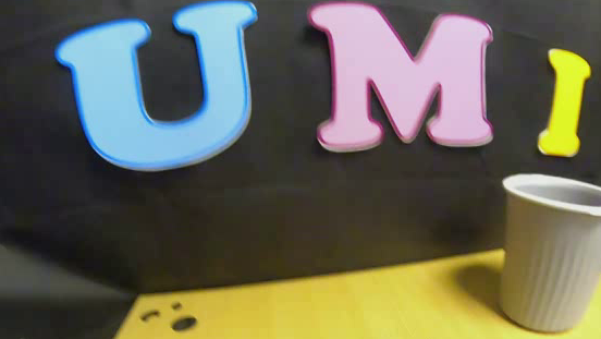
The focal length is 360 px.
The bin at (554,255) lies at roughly 0.41m from the camera.
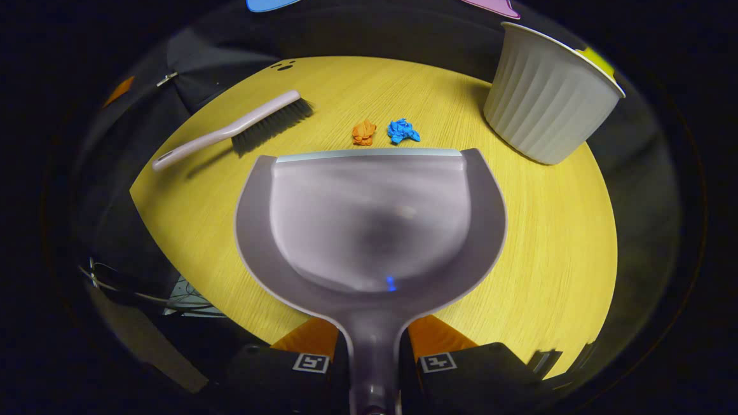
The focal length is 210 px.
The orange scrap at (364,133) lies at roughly 0.25m from the camera.
